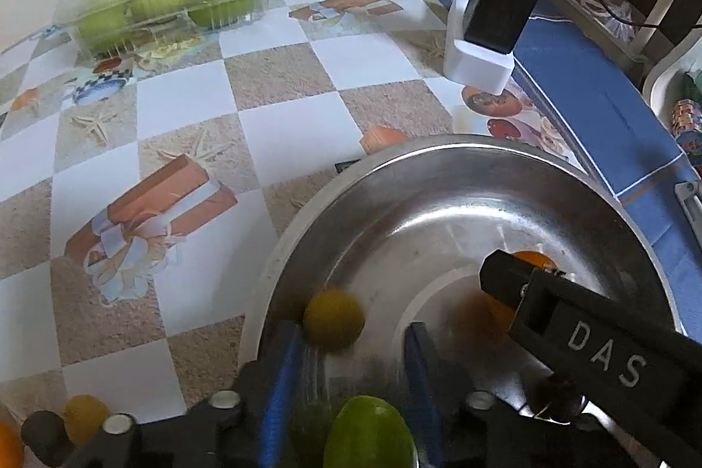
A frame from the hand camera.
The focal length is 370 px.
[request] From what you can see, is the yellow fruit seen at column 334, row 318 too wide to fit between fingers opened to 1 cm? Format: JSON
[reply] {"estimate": true}
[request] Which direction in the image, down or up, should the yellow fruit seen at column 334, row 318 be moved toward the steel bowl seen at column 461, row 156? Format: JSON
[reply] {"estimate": "up"}
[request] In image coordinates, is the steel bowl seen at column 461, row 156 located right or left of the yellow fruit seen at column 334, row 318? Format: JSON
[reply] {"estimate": "right"}
